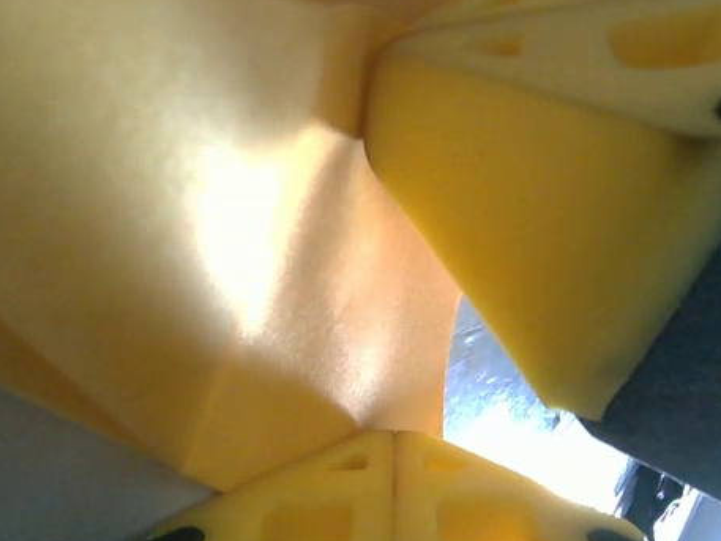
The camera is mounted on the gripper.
**Question:** Please tell me the depth of pixel column 338, row 2 as seen from the camera.
A. 92 millimetres
B. 62 millimetres
**Answer:** B. 62 millimetres

**Question:** How far off is pixel column 256, row 406 from pixel column 470, row 507?
A. 14 millimetres
B. 27 millimetres
**Answer:** B. 27 millimetres

**Question:** What's the depth of pixel column 351, row 343 in this frame?
A. 83 millimetres
B. 54 millimetres
**Answer:** A. 83 millimetres

**Question:** Checking: how far is pixel column 470, row 507 from my camera right now?
A. 110 millimetres
B. 72 millimetres
**Answer:** B. 72 millimetres

**Question:** How far away from the viewer does pixel column 256, row 406 sit?
A. 16 millimetres
B. 34 millimetres
C. 73 millimetres
D. 7 millimetres
**Answer:** C. 73 millimetres

**Question:** Out of pixel column 360, row 265 and pixel column 562, row 311, which one is the farther away?
A. pixel column 562, row 311
B. pixel column 360, row 265
**Answer:** B. pixel column 360, row 265

